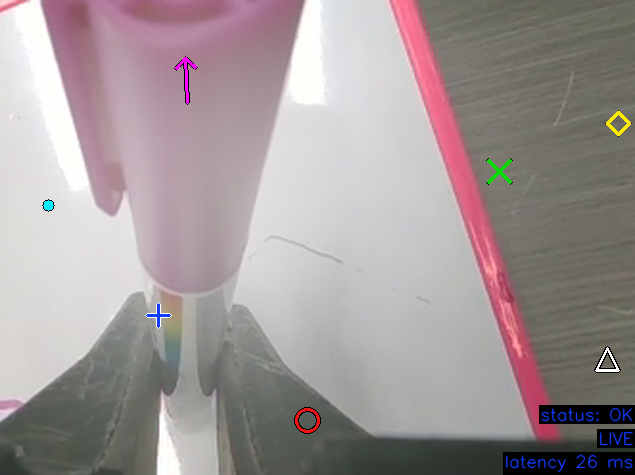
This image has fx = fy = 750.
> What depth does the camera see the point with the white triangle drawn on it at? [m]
0.293 metres
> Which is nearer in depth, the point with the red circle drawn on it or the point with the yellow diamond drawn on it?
the point with the red circle drawn on it
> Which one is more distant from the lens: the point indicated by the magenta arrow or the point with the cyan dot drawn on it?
the point with the cyan dot drawn on it
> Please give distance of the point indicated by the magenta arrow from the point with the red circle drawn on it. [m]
0.055 metres
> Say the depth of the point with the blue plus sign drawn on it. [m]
0.091 metres
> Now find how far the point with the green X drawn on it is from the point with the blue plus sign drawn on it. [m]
0.261 metres
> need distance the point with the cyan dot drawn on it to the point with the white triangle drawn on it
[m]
0.211 metres
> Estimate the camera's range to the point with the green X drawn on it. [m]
0.331 metres
